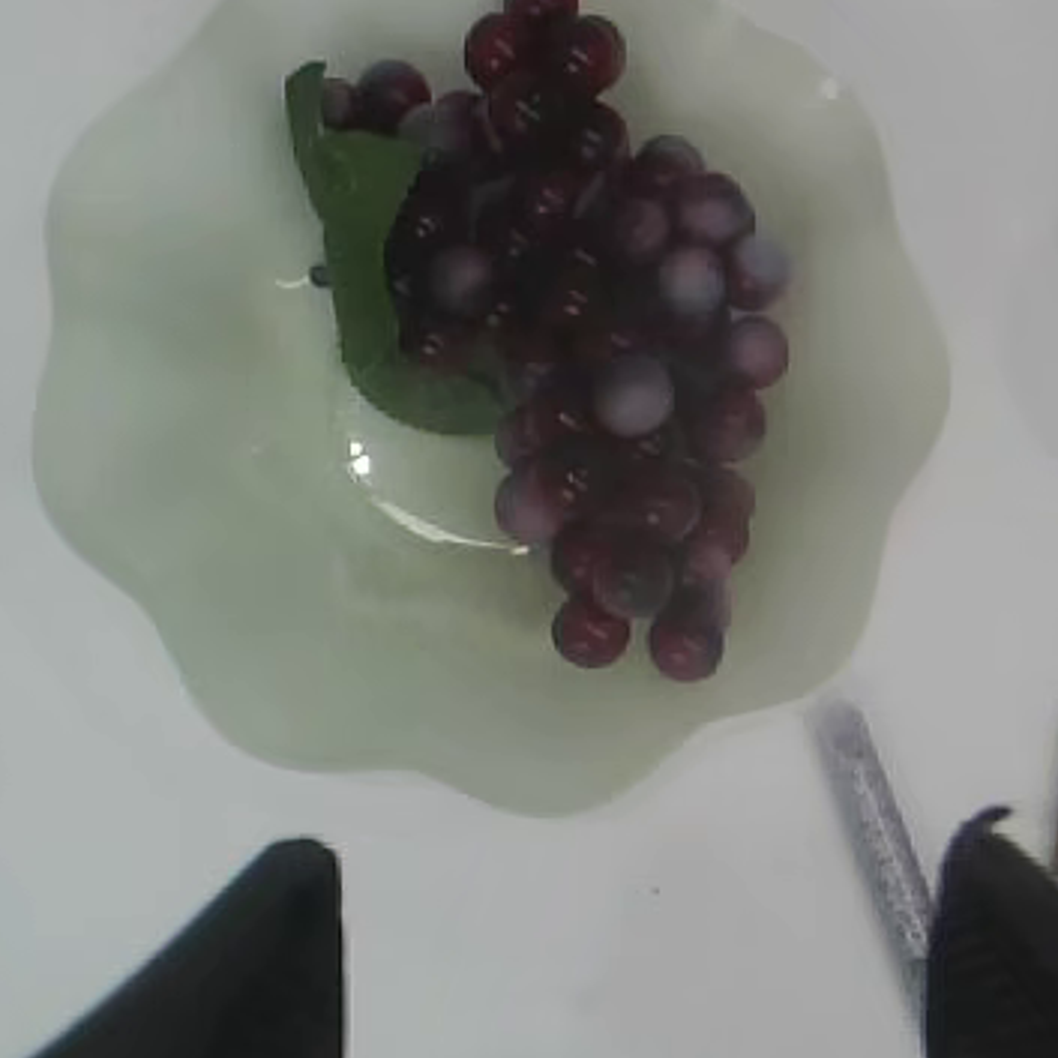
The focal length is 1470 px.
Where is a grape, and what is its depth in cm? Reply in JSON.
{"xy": [588, 633], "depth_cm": 33.9}
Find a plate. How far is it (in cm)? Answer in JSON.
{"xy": [349, 615], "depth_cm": 38.3}
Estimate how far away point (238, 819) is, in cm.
39.3
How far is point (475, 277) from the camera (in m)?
0.355
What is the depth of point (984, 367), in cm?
42.1
